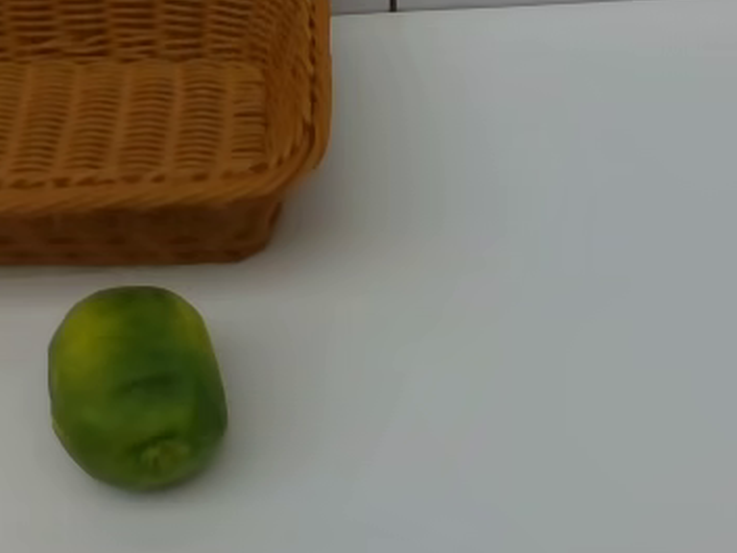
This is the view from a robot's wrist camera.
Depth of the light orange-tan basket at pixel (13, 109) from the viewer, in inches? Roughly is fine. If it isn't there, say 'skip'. 24
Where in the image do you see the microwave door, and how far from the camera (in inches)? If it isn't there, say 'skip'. skip
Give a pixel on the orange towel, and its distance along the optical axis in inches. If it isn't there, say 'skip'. skip
